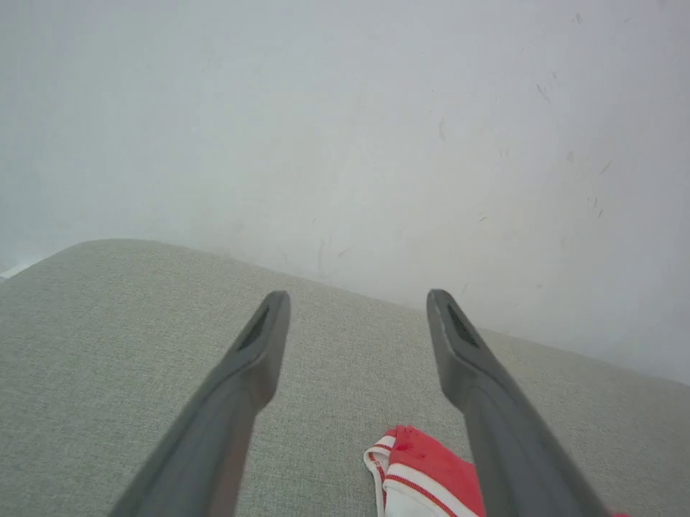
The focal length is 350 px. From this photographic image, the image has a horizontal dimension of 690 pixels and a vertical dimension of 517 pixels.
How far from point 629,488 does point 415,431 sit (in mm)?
200

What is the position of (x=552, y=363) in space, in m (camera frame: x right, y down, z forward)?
(0.261, 0.134, 0.430)

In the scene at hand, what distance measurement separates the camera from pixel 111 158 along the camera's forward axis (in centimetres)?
56.4

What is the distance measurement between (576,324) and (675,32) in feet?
1.612

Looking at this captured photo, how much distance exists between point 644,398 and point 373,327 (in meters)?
0.357

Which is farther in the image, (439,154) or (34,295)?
(439,154)

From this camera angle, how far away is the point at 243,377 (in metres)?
0.076

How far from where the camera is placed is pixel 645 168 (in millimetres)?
508

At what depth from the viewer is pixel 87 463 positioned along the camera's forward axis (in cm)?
21.3

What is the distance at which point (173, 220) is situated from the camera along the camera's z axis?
0.605 metres

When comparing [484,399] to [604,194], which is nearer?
[484,399]

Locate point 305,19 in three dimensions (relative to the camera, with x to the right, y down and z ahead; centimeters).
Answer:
(-5.3, -31.4, 45.4)

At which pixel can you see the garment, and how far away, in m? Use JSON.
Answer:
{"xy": [417, 467], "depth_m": 0.226}

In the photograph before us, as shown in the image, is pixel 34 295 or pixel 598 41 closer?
pixel 34 295

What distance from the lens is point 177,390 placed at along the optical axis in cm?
26.8

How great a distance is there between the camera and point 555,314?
637 mm

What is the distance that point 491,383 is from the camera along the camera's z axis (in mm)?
69

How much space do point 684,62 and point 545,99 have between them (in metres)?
0.202
